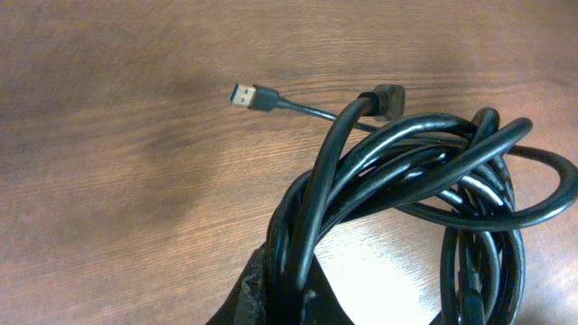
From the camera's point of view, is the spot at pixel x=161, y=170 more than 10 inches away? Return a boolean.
False
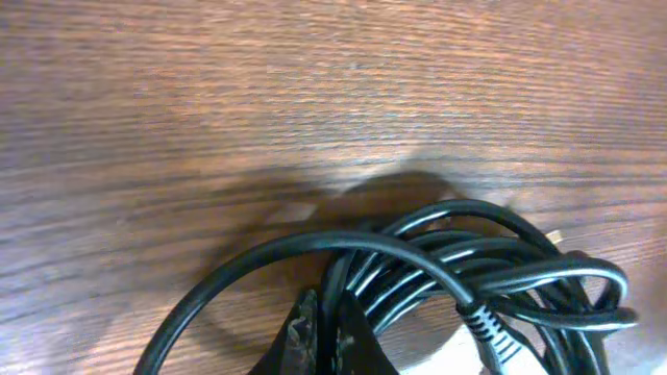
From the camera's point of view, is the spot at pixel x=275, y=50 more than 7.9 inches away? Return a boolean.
False
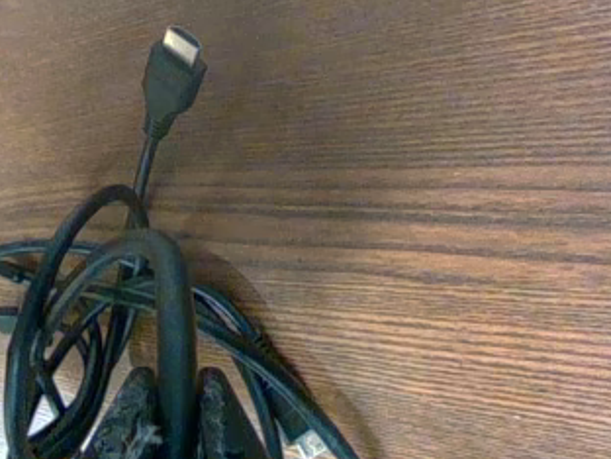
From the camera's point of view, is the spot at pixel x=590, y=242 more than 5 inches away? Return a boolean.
True
